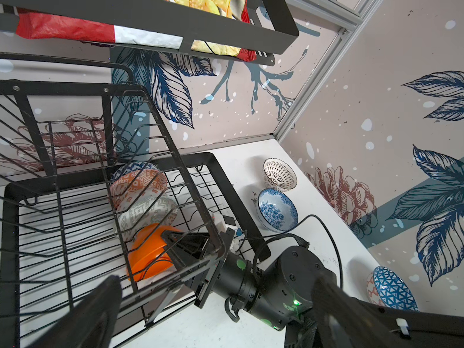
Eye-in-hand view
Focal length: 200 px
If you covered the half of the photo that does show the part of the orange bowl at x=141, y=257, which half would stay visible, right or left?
right

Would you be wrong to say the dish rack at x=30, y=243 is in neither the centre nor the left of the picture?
yes

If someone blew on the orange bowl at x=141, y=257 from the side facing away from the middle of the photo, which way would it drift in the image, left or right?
right

